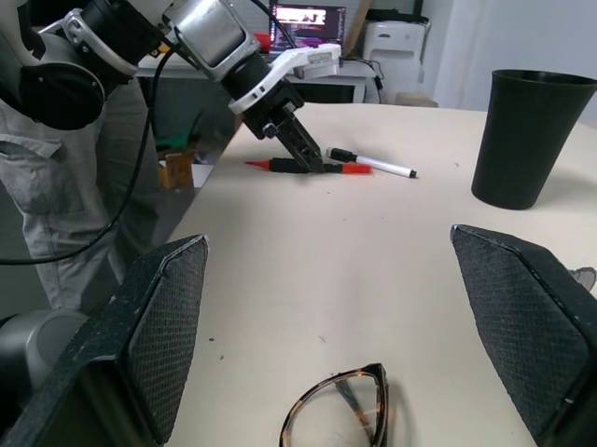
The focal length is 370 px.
I need to know which of the point at (296, 328) and the point at (542, 340) is farther from the camera.

Comparing the point at (542, 340) and the point at (296, 328), the more distant object is the point at (296, 328).

How far away does the point at (173, 267) sit from the point where this was shot?

The point at (173, 267) sits 7.6 centimetres from the camera.

In this image, which is closer: the point at (191, 263) or the point at (68, 279)?

Measured from the camera, the closer of the point at (191, 263) and the point at (68, 279) is the point at (191, 263).

Depth estimate for the point at (44, 113), please.

From the lens, the point at (44, 113) is about 29.8 centimetres away.

Does the point at (245, 169) sit beyond the 53 centimetres mark from the camera? Yes or no?

no

